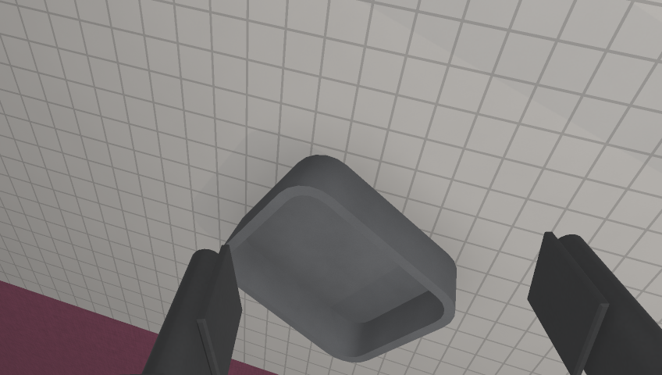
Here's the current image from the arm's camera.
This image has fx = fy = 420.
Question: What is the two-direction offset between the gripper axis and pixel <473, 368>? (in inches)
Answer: right 4.0 inches; down 8.6 inches

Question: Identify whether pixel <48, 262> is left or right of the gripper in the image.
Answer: left

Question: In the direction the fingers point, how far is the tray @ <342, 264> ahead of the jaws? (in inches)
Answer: 5.9 inches

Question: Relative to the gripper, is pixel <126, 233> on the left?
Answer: yes

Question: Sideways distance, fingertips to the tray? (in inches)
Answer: left 0.2 inches

